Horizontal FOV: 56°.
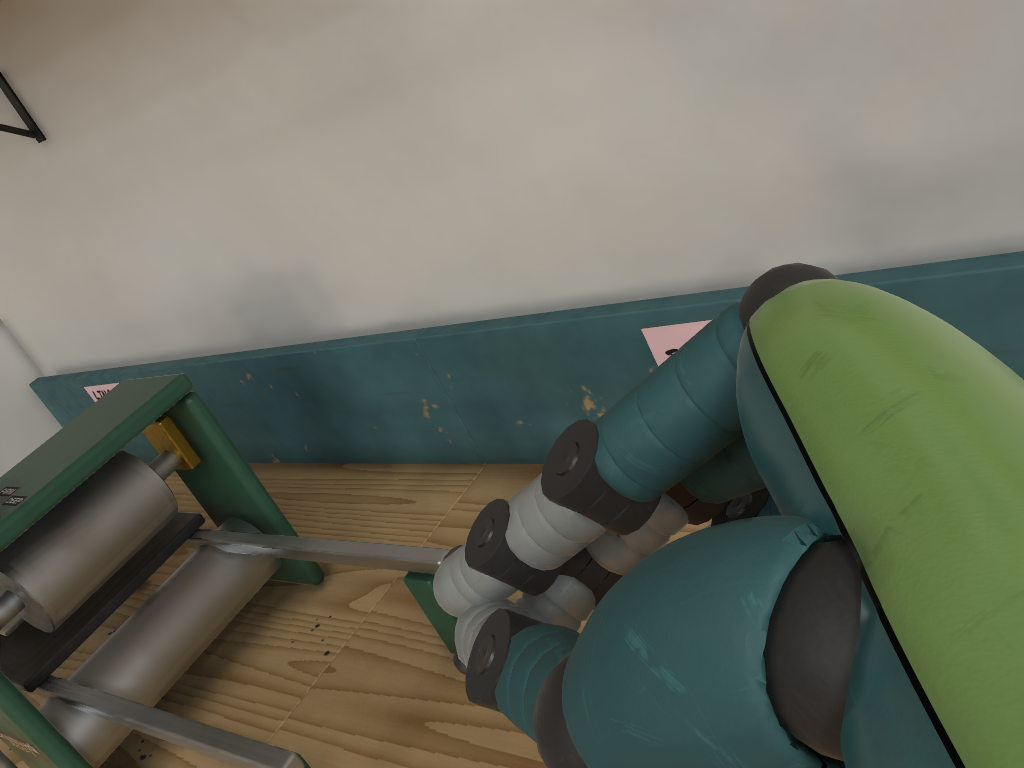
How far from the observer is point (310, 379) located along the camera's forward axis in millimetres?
1064

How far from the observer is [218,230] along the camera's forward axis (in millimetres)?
1058

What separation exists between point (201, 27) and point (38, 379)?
816 mm

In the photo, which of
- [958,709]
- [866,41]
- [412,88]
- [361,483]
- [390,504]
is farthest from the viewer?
[361,483]

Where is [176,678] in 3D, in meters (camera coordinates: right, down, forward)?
(-0.297, 0.260, 0.842)

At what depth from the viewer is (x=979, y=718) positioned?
74mm

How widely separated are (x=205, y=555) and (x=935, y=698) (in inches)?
34.65

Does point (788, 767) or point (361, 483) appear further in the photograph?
point (361, 483)

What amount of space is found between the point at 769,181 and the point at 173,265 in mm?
753

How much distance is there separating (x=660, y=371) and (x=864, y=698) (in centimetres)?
7.5

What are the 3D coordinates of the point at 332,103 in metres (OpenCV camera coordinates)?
(-0.161, -0.251, 0.853)

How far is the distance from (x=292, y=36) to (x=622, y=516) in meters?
0.768

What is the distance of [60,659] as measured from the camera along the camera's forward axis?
2.662 ft

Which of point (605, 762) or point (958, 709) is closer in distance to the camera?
point (958, 709)

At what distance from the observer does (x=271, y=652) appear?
87.8 centimetres

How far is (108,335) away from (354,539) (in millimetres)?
590

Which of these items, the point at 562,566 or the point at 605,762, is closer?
the point at 605,762

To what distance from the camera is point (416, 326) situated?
98.5 cm

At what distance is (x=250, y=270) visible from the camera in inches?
42.26

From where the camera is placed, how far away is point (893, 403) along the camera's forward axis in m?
0.103

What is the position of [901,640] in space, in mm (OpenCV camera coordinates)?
(34, 22, 83)

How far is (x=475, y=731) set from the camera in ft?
2.244

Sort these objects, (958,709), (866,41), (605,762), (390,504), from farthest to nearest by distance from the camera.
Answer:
(390,504), (866,41), (605,762), (958,709)
